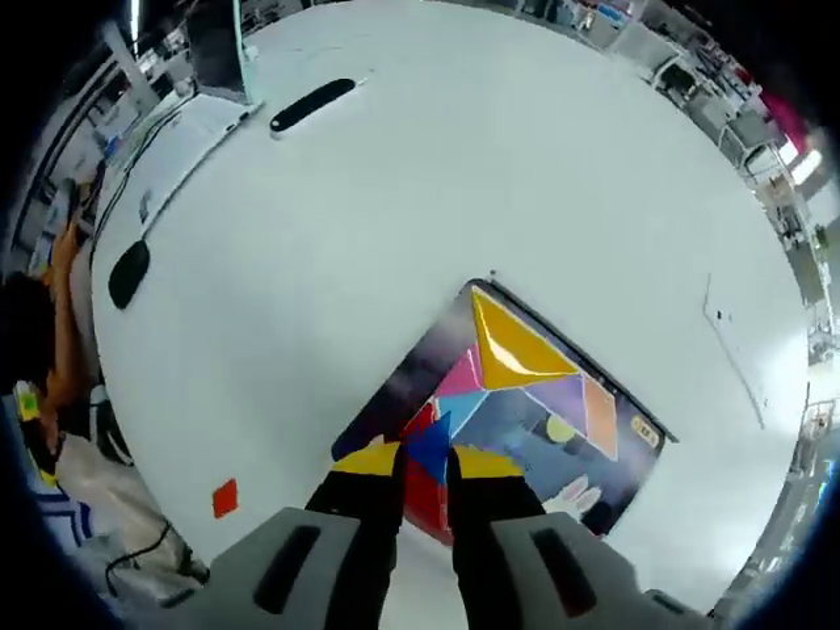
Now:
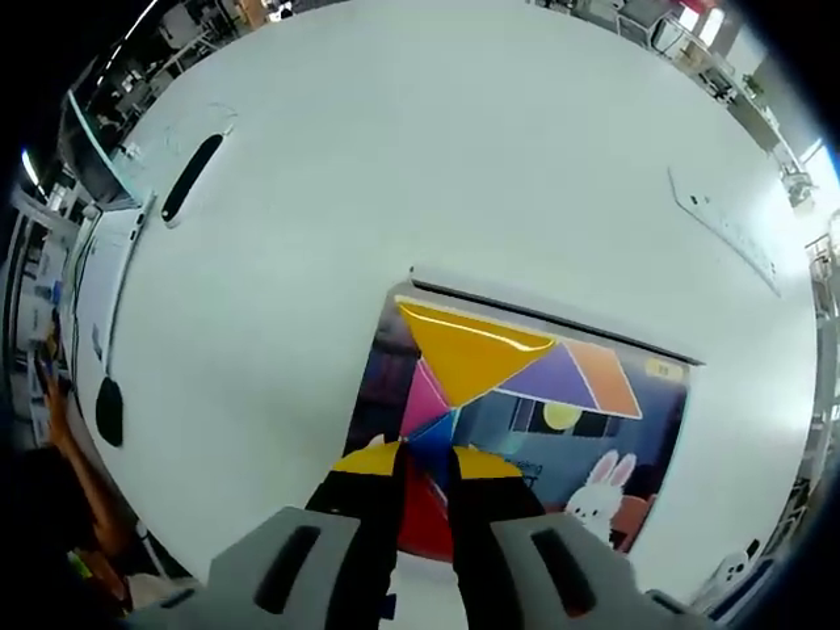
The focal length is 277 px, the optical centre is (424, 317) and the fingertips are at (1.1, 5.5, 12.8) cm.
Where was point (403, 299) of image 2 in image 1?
[479, 292]
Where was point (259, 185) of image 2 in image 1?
[375, 144]
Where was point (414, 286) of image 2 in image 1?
[490, 286]
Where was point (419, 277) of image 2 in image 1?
[498, 280]
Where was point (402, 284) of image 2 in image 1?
[480, 280]
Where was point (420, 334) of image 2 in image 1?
[484, 321]
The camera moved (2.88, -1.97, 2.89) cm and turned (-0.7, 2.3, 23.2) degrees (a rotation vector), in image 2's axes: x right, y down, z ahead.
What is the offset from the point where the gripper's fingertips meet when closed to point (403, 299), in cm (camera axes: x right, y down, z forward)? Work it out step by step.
Match in image 1: (479, 292)
Lens distortion: small
Without the rotation = (479, 292) rotated by (0.7, -2.3, -23.2) degrees = (453, 271)
Disparity in x = 453 - 403 = 50 px
Pixels from centre = 453 - 424 = 29 px
Depth = (focal length × move right - pixels from centre × move ahead) / disparity = (277 × 2.88 - 29 × 2.89) / 50 = (797.76 - 83.81) / 50 = 713.95 / 50 = 14.3 cm
Right of the camera = (x - centre x) × depth / focal length = (403 - 424) × 14.3 / 277 = -1.1 cm
Down from the camera = (y - centre y) × depth / focal length = (299 - 317) × 14.3 / 277 = -0.9 cm
From the fingertips = (right, down, depth) - fingertips = (-1.1, -0.9, 14.3) - (1.1, 5.5, 12.8) = (-2.2, -6.4, 1.5) cm
Would the fingertips close on that exact spot? no
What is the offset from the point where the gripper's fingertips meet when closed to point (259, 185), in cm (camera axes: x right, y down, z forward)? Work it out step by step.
Match in image 1: (375, 144)
Lens distortion: too large to triangulate
Depth ≈ 19.2 cm
Right of the camera ≈ -14.6 cm
Down from the camera ≈ -11.6 cm
From the fingertips = (right, down, depth) - fingertips = (-14.6, -11.6, 19.2) - (1.1, 5.5, 12.8) = (-15.7, -17.1, 6.4) cm
Would the fingertips close on that exact spot? no
